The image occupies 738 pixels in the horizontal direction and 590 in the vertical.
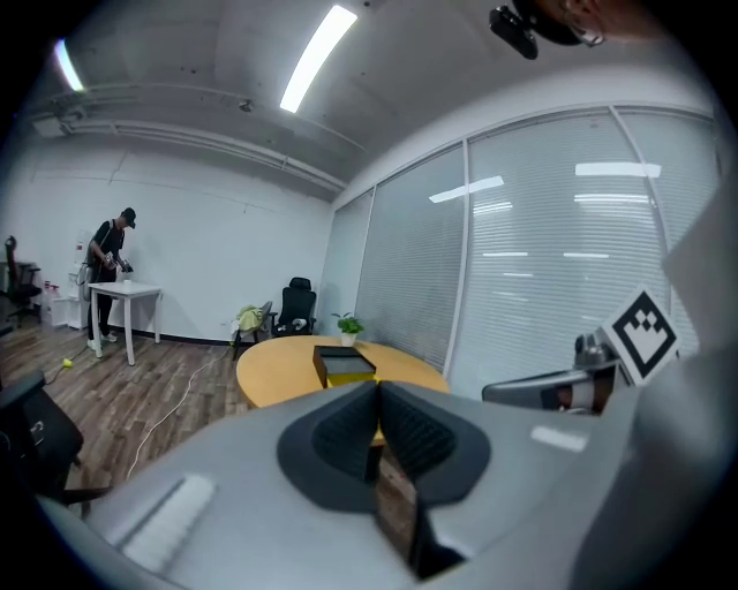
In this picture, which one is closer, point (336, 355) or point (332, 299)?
point (336, 355)

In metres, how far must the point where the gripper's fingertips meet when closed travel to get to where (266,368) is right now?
0.69

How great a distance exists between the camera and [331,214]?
278.3 cm

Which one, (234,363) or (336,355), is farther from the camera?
(234,363)

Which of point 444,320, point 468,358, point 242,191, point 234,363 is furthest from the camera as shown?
point 242,191

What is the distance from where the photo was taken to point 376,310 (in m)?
1.54

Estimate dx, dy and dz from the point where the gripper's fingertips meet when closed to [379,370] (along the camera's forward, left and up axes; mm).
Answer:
(693, -31, -320)

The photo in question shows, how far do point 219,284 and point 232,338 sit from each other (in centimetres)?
80.7

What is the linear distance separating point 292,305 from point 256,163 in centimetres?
236.0

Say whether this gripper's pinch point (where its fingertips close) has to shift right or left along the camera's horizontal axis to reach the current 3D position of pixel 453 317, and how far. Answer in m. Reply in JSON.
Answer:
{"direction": "right", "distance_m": 0.466}

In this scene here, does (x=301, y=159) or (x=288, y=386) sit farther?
(x=301, y=159)

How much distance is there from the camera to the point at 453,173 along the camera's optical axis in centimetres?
105.5

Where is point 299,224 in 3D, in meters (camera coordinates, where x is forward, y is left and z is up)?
(2.580, 1.174, 1.131)

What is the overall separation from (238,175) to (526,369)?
145.64 inches

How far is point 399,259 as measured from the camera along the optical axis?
1395mm

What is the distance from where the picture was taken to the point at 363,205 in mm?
1970

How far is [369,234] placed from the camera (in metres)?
1.78

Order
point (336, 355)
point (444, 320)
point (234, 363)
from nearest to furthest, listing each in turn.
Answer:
point (336, 355) → point (444, 320) → point (234, 363)

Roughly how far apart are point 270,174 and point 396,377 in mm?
3204

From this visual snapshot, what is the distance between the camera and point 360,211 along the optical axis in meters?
2.02

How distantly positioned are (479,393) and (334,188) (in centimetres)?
303.4

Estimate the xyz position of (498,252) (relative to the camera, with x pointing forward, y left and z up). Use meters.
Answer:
(0.809, -0.688, 0.223)

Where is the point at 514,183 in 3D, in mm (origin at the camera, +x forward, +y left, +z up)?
(729, -821, 635)

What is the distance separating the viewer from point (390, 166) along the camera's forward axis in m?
1.65

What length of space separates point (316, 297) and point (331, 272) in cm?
58.5

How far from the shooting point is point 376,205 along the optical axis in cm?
176.2

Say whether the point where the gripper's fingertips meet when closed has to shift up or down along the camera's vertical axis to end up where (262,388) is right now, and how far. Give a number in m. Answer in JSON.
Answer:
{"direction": "down", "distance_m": 0.249}
